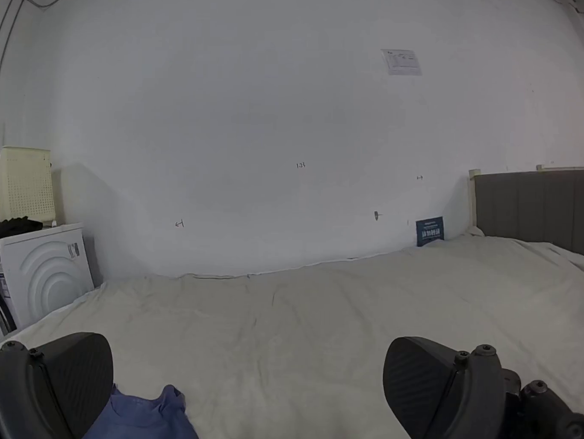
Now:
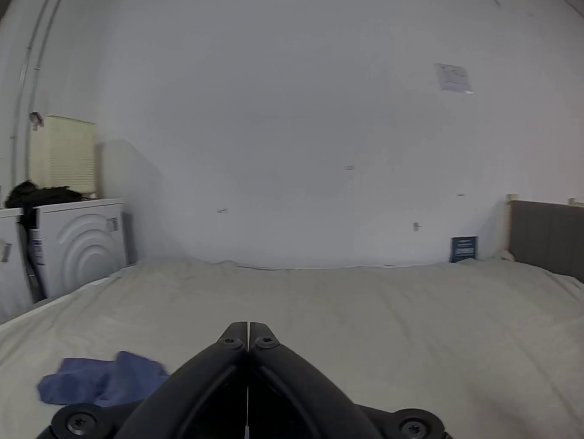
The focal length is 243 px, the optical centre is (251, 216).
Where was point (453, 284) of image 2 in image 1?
[420, 268]
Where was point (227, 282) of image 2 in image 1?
[186, 296]
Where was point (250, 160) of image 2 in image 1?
[200, 170]
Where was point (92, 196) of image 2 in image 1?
[53, 223]
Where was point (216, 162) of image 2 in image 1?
[168, 176]
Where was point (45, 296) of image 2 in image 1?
[15, 327]
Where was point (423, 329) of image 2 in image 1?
[387, 321]
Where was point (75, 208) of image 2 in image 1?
[36, 237]
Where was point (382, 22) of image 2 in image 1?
[323, 16]
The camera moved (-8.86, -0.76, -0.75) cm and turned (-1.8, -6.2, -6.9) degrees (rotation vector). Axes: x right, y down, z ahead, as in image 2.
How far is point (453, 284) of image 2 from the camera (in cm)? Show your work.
Match in image 1: (420, 268)
Lens distortion: too large to triangulate
Estimated depth ≈ 67.1 cm
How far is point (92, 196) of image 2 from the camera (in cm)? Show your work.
Match in image 1: (53, 223)
Lens distortion: too large to triangulate
Estimated depth ≈ 129.6 cm
